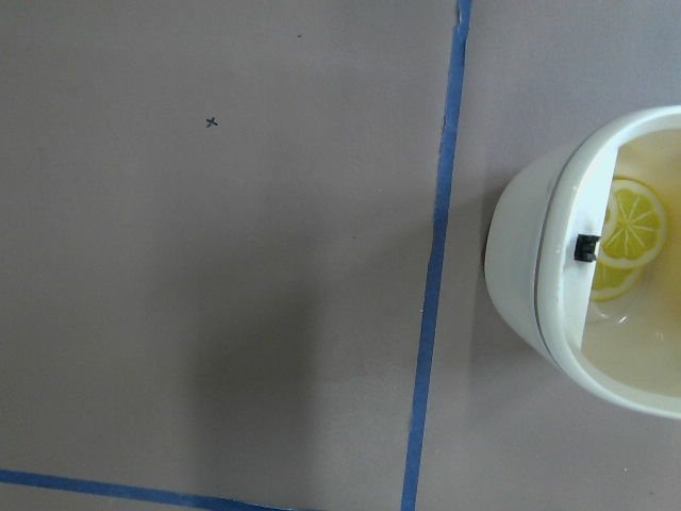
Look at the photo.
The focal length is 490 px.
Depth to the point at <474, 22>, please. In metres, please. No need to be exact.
Looks like 0.34 metres.

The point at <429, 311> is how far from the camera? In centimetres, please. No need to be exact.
Somewhere near 35 centimetres.

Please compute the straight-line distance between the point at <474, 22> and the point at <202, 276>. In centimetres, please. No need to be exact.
Looks like 26 centimetres.

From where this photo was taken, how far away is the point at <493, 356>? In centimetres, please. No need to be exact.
It's roughly 35 centimetres from the lens.

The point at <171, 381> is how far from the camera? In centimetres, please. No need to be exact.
Around 36 centimetres.

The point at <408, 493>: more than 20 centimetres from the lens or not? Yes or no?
yes

